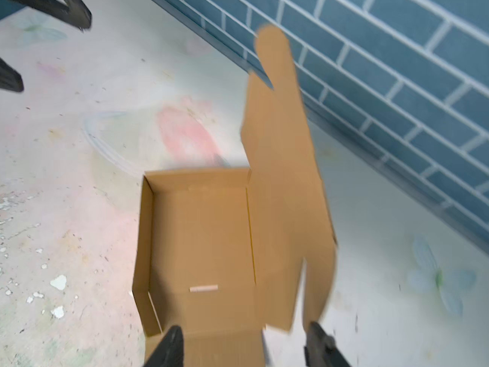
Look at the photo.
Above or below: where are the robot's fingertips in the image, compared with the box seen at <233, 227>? Below
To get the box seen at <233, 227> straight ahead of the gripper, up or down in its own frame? Down
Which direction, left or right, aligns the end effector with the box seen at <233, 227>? Left
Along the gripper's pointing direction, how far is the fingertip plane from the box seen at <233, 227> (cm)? About 27.1 centimetres
